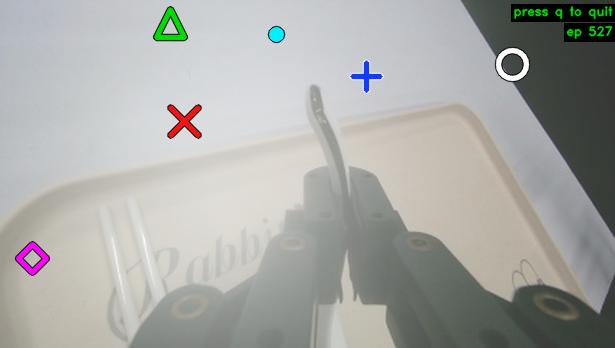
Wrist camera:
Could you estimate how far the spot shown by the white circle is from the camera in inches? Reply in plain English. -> Around 20 in.
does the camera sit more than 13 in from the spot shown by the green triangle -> no
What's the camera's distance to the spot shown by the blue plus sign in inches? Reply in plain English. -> It's about 11 in away.
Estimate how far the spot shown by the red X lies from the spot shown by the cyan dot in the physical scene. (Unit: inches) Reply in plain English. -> Around 4 in.
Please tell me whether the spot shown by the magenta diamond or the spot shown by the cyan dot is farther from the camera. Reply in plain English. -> The spot shown by the cyan dot, it's more distant.
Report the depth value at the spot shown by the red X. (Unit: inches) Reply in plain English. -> Close to 6 in.
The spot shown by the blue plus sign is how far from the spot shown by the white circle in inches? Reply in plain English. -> 15 in
